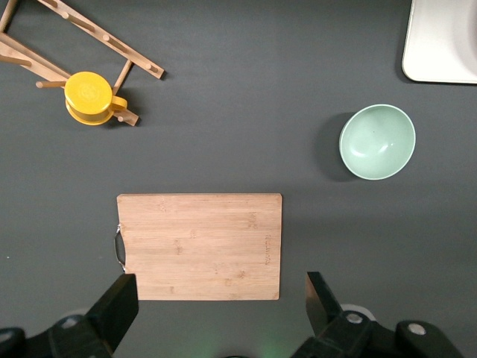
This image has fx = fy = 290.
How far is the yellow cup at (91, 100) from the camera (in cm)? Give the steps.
Real span ≈ 8.5 cm
Endpoints: (69, 78), (109, 118)
Apparent span = √((109 − 69)² + (118 − 78)²) = 57 px
Distance from the camera = focal length × real span / apparent span = 290 × 8.5 / 57 = 43.2 cm
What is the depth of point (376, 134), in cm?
55.0
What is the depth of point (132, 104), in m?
0.55
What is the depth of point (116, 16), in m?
0.52
